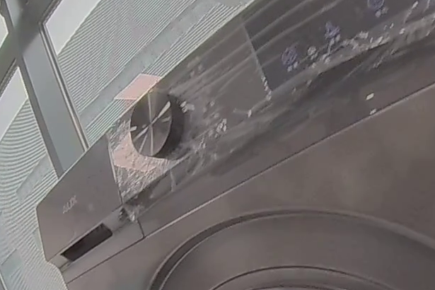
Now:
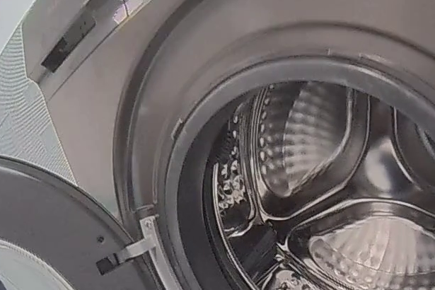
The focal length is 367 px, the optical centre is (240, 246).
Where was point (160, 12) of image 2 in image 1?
[174, 242]
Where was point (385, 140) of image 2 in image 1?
hidden
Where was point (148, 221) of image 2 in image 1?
out of view
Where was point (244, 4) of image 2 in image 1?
[247, 245]
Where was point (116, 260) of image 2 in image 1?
out of view
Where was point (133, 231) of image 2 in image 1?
out of view
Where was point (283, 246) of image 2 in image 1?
out of view
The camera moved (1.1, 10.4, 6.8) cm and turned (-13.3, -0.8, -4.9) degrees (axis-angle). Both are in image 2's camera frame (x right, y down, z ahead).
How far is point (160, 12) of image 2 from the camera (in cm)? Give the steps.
Same point in image 1: (174, 242)
Lens distortion: too large to triangulate
Depth by eye: about 27.1 cm
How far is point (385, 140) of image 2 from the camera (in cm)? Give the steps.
Same point in image 1: hidden, so can't triangulate
Depth by eye: about 48.2 cm
